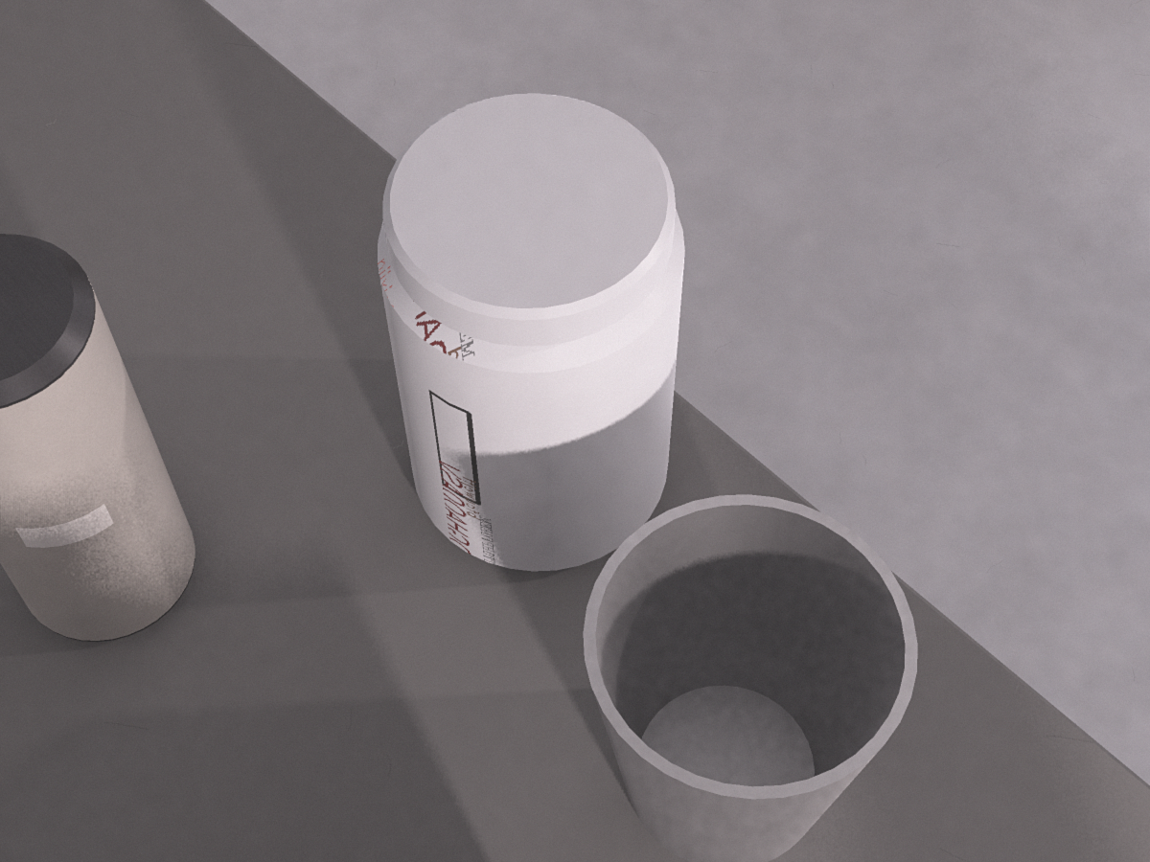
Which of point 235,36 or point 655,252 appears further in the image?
point 235,36

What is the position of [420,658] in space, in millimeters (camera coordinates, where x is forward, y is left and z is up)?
(505, 46, -68)

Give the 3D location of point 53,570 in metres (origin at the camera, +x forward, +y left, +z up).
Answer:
(0.465, 0.143, -0.038)

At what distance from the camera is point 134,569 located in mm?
480

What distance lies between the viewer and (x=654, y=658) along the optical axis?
0.47 metres

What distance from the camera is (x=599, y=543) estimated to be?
507 mm

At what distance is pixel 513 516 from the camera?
1.595ft

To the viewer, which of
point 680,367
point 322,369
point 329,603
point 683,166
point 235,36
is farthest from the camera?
point 683,166

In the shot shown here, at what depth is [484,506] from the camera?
0.48 m

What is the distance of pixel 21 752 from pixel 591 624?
0.613 ft

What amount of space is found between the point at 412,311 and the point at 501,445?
4.7cm

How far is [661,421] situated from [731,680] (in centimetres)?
7.8

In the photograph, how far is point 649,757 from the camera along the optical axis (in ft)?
1.29

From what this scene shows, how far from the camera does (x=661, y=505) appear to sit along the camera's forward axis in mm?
532

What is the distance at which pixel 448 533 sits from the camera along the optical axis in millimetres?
516

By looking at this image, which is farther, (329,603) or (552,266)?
(329,603)

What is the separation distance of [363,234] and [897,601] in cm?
25.7
